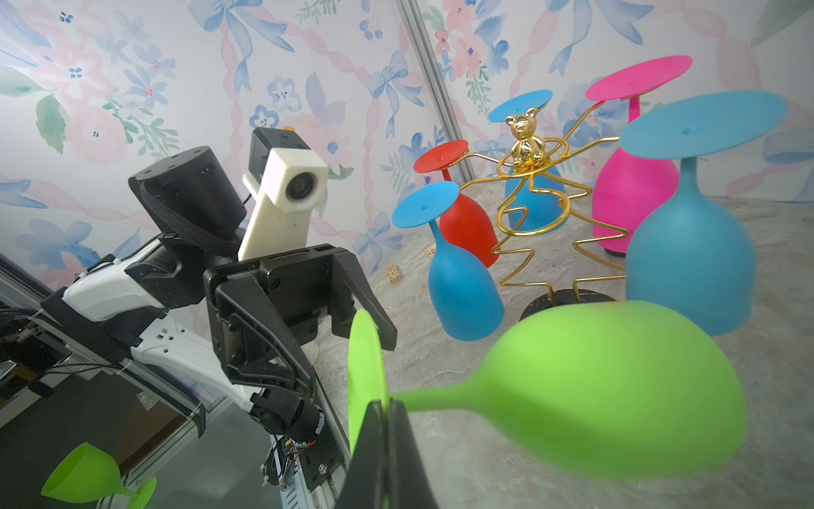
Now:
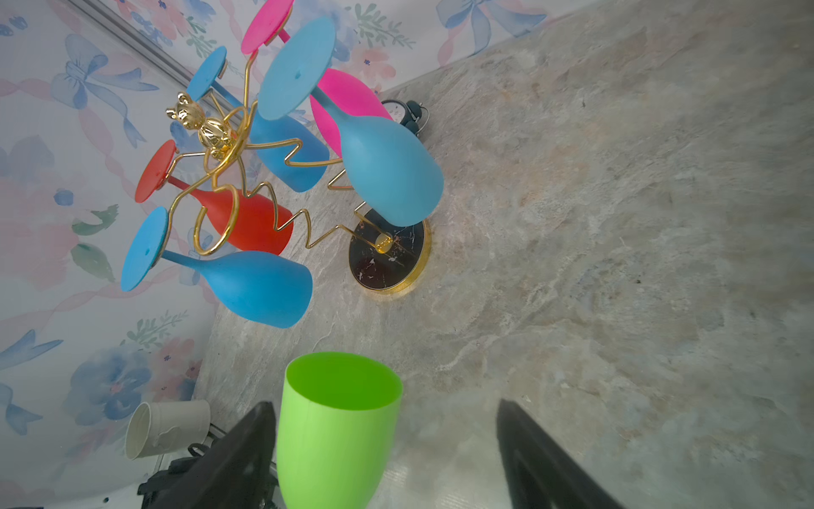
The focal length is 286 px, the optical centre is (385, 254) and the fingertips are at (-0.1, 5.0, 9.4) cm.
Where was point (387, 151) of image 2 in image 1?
[715, 244]
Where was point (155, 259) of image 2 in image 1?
[429, 220]
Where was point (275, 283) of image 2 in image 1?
[481, 299]
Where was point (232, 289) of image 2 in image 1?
[451, 277]
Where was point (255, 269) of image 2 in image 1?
[475, 275]
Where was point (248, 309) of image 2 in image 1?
[445, 302]
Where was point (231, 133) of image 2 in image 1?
[544, 154]
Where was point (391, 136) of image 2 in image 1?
[729, 233]
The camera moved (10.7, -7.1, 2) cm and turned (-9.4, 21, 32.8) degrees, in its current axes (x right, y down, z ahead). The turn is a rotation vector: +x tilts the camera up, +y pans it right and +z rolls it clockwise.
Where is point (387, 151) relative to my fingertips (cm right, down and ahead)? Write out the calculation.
In image 1: (715, 244)
Lens distortion: small
Without the rotation = (715, 244) rotated by (9.4, -21, -32.8) degrees = (499, 89)
Parallax in x = 499 - 387 = 112 px
Pixels from centre = 499 - 385 = 114 px
Depth = (focal length * move right - pixels from centre * move ahead) / parallax = (286 * 10.7 - 114 * 2) / 112 = (3060.2 - 228) / 112 = 2832.2 / 112 = 25.3 cm
Right of the camera: about 0.2 cm
Down from the camera: about -8.6 cm
Offset = (right, down, depth) - fingertips = (0.2, -8.6, 25.3) - (-0.1, 5.0, 9.4) = (0.3, -13.6, 15.9) cm
Between the fingers? no
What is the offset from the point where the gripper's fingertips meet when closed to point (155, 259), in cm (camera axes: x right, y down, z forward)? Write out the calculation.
In image 1: (429, 220)
Lens distortion: small
Without the rotation = (429, 220) rotated by (9.4, -21, -32.8) degrees = (287, 182)
Parallax in x = 287 - 155 = 132 px
Pixels from centre = 287 - 385 = -98 px
Depth = (focal length * move right - pixels from centre * move ahead) / parallax = (286 * 10.7 - (-98) * 2) / 132 = (3060.2 - (-196)) / 132 = 3256.2 / 132 = 24.7 cm
Right of the camera = (x - centre x) * depth / focal length = (155 - 385) * 24.7 / 286 = -19.9 cm
Down from the camera = (y - centre y) * depth / focal length = (259 - 254) * 24.7 / 286 = 0.4 cm
Offset = (right, down, depth) - fingertips = (-19.9, 0.4, 24.7) - (-0.1, 5.0, 9.4) = (-19.8, -4.6, 15.3) cm
Between the fingers? no
